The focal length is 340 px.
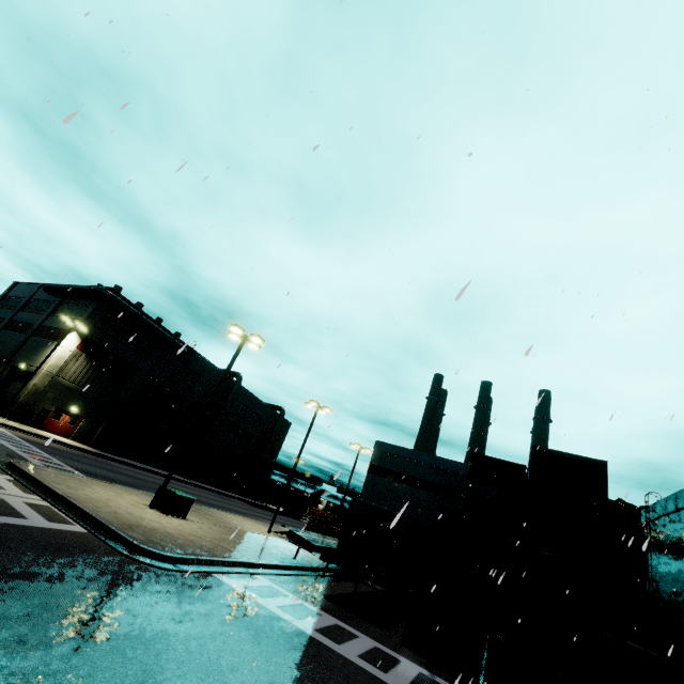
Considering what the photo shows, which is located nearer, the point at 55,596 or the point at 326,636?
the point at 55,596

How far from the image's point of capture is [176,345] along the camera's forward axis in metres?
42.4

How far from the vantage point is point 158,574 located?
30.7ft

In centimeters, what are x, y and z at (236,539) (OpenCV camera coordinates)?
(-538, 1007, 1747)

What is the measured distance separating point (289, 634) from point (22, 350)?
42.9 meters

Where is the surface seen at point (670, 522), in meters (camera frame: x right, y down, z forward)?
(20.83, 11.41, 21.67)

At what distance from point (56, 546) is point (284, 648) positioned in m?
6.14

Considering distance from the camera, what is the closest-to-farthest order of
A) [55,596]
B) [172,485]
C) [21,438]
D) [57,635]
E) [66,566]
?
[57,635]
[55,596]
[66,566]
[21,438]
[172,485]

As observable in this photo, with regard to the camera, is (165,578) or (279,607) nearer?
(165,578)

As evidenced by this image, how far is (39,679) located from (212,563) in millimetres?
8220

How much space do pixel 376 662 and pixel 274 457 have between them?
189ft

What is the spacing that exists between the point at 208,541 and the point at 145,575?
593 centimetres

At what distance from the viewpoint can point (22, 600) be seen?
19.1 ft

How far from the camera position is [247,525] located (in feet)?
79.4

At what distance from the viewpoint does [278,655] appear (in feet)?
24.5

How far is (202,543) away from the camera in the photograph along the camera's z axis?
1357 cm

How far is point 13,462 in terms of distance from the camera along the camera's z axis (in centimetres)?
1434

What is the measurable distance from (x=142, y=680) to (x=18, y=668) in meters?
1.60

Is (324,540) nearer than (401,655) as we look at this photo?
No

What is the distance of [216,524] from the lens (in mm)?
19406

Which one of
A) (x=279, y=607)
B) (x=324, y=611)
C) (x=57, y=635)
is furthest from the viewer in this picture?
(x=324, y=611)

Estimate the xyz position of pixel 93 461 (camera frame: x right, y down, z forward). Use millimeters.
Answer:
(-20264, 9718, 27891)

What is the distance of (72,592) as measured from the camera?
6.67 metres
